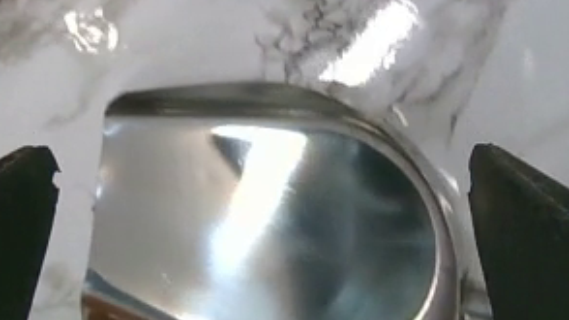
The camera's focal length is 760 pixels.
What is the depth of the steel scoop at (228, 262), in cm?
28.7
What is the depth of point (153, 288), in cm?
28.0
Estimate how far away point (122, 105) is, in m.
0.28
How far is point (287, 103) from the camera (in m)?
0.27
